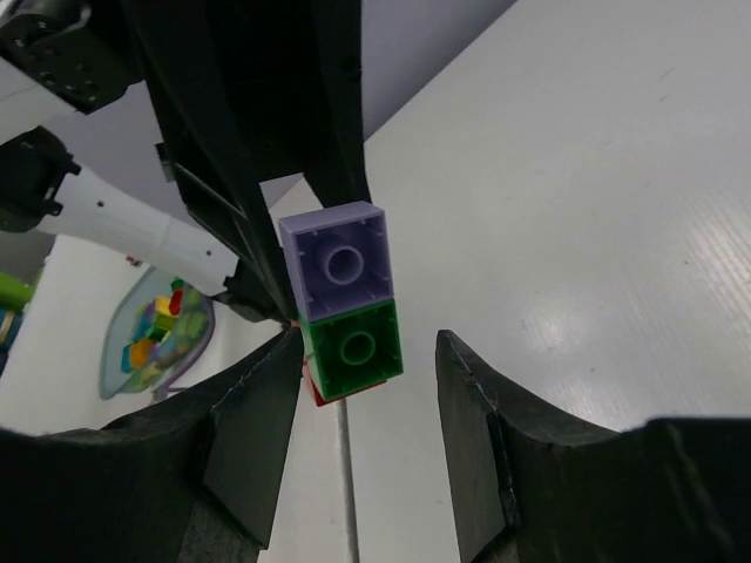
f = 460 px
### If this photo were flipped upside down, would the green brick at (354,344) appear above the pale purple brick at (340,258)? Format: JSON
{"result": "yes"}

### Suppose the photo is turned upside down. Does the pale purple brick at (340,258) end up nearer the bottom than the green brick at (354,344)? Format: JSON
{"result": "yes"}

